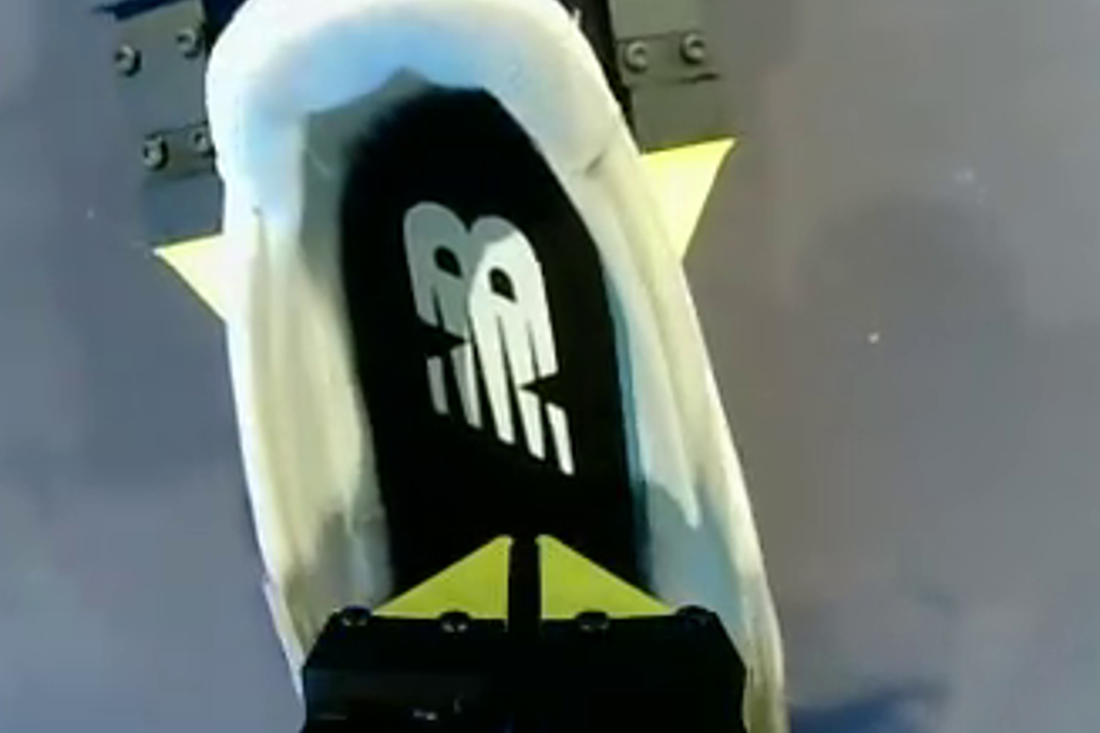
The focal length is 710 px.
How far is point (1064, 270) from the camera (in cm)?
19.5
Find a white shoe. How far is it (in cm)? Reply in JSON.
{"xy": [469, 364], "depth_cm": 14.9}
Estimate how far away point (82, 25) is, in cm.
17.7
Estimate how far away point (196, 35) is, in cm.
12.2
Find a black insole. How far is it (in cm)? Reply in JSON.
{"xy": [475, 287], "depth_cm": 14.8}
